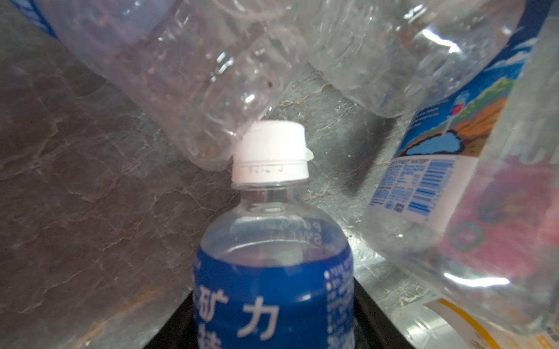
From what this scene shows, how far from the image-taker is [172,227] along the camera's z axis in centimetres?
11.0

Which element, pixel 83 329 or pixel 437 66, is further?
pixel 83 329

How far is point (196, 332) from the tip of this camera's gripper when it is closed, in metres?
0.041

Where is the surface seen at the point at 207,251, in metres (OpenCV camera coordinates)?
(-0.023, 0.024, 0.065)

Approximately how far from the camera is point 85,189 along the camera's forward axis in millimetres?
103

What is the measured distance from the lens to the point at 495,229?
72 millimetres

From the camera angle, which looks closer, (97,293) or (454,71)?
(454,71)

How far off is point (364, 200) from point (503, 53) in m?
0.084

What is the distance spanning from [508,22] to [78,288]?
216 millimetres

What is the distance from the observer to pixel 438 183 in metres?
0.078

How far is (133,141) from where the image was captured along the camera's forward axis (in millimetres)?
106

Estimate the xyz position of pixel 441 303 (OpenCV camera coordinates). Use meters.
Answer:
(0.094, 0.070, 0.112)

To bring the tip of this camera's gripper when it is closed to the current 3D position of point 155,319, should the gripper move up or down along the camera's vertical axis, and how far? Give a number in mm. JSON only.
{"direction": "down", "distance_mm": 27}

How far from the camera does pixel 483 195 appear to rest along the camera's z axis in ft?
0.234

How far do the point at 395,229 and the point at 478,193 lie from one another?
3.0cm

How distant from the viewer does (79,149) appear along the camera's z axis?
102 mm

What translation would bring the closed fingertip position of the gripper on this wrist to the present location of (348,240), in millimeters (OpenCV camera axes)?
(46, -11, 32)

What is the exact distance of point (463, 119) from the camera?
8.1 cm

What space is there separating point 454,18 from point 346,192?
0.279ft

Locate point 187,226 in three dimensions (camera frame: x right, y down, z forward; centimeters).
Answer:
(-5.1, 2.9, 11.1)

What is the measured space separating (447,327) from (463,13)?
12.8 cm

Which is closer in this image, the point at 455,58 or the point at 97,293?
the point at 455,58

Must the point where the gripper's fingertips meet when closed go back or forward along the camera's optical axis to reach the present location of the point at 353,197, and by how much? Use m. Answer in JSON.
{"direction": "forward", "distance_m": 0.031}

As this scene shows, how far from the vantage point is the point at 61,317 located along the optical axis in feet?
0.342

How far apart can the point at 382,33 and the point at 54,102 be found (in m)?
0.155
